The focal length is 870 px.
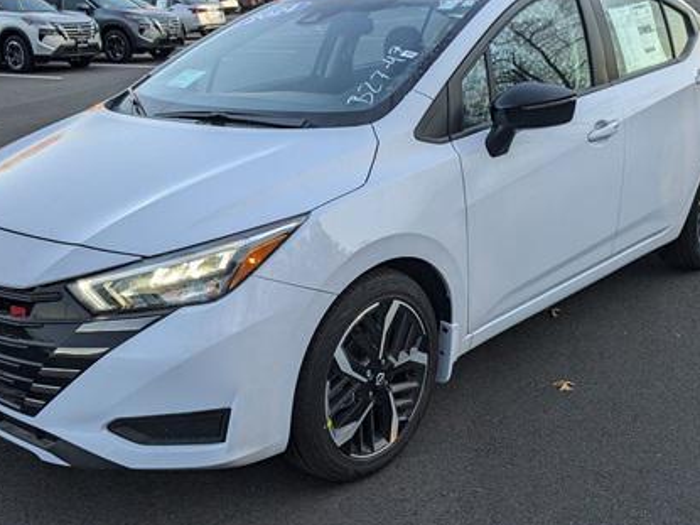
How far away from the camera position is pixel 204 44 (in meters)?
4.19

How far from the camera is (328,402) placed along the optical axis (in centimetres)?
281

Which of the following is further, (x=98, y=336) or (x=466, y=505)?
(x=466, y=505)

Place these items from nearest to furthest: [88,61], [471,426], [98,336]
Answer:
[98,336]
[471,426]
[88,61]

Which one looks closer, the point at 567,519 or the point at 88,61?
the point at 567,519

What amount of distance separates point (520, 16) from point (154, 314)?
6.78 ft

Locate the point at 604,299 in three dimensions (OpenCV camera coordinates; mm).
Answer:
(1366, 201, 4740)

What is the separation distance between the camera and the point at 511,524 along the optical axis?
2.82 metres

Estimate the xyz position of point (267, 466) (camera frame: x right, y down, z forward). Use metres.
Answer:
(-0.30, 0.75, 3.14)

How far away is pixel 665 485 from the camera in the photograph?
120 inches

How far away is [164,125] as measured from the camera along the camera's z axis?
334cm

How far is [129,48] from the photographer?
1905 centimetres

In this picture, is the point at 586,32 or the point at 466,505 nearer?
the point at 466,505

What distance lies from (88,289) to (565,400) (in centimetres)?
210

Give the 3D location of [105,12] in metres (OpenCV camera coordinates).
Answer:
(-5.44, -5.55, 19.07)

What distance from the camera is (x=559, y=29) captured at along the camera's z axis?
12.6 feet

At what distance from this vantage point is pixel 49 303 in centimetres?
246

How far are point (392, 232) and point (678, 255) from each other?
2.76 metres

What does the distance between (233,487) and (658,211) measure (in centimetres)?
261

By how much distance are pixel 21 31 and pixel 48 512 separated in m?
16.2

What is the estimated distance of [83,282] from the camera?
8.02ft

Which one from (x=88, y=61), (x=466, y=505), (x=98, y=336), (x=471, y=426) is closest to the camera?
(x=98, y=336)

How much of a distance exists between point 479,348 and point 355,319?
150 cm
